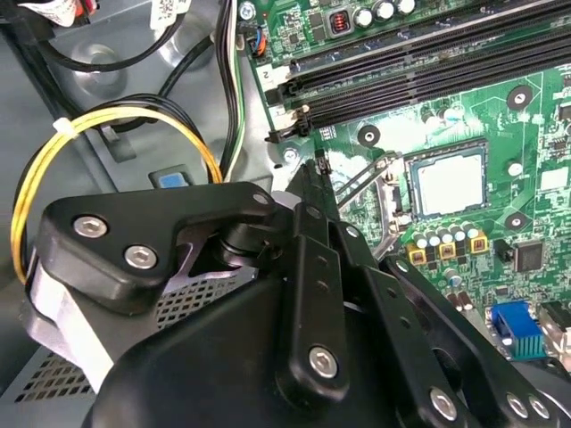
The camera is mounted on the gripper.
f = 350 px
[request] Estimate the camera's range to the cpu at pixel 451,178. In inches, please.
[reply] 8 inches
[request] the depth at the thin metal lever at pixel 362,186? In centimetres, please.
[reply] 20 centimetres
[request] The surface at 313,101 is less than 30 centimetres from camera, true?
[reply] yes
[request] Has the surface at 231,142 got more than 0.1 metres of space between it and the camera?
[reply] yes
